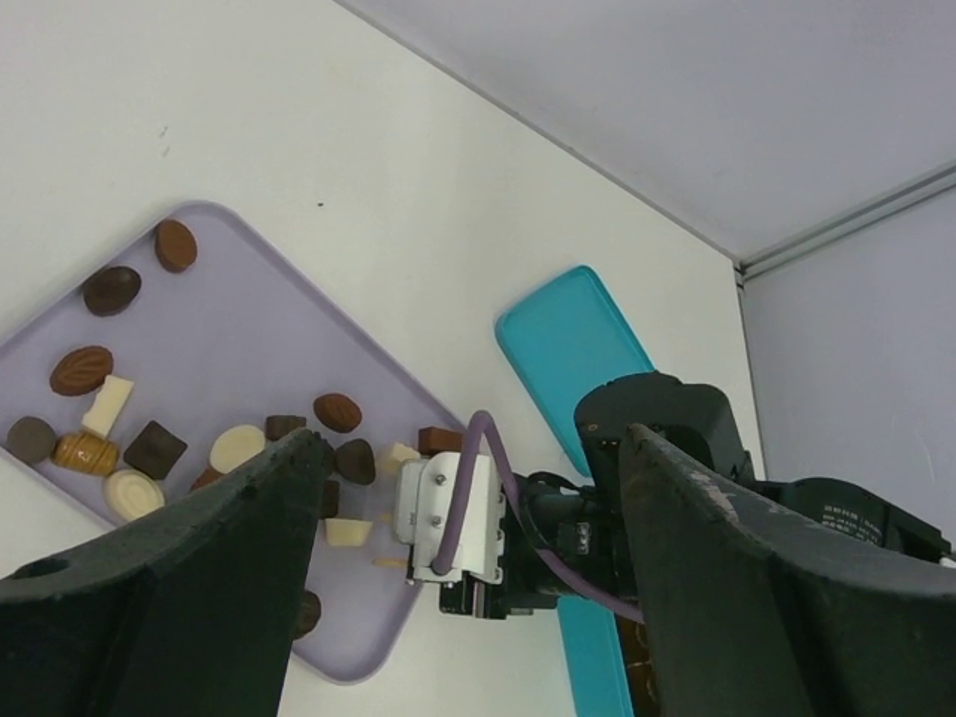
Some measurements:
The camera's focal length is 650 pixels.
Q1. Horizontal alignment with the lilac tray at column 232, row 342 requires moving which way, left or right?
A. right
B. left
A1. B

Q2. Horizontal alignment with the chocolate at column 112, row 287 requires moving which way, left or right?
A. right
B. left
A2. B

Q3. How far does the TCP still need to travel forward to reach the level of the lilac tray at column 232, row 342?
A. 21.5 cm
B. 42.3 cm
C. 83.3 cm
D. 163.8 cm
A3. A

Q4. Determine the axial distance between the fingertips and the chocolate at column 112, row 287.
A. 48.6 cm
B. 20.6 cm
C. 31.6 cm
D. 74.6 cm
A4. B

